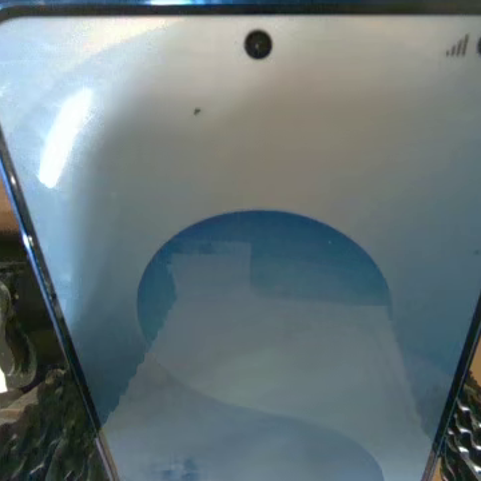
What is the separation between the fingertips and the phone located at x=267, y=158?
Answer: 56 mm.
